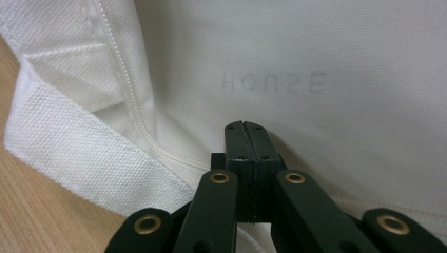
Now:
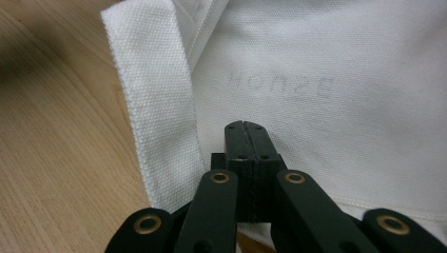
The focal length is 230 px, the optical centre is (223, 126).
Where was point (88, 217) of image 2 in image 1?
[87, 217]
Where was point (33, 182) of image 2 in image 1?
[32, 183]
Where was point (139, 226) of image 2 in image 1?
on the gripper
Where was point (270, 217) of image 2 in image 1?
on the gripper
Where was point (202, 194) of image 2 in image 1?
on the gripper
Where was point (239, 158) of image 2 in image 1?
on the gripper
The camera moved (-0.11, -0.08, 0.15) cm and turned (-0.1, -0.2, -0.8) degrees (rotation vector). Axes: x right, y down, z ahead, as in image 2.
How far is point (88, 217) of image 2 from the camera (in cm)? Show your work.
Match in image 1: (87, 217)
Lens distortion: small
With the camera's turn undone = (87, 217) rotated by (0.1, 0.2, 0.8) degrees = (87, 214)
Disparity in y = 214 - 217 = -3 px, too small to triangulate
Estimated depth ≈ 9.9 cm
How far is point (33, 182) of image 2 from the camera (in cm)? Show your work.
Match in image 1: (32, 183)
Lens distortion: small
With the camera's turn undone = (32, 183) rotated by (0.1, 0.2, 0.8) degrees = (33, 180)
Disparity in y = 180 - 182 = -2 px, too small to triangulate
Estimated depth ≈ 10.7 cm
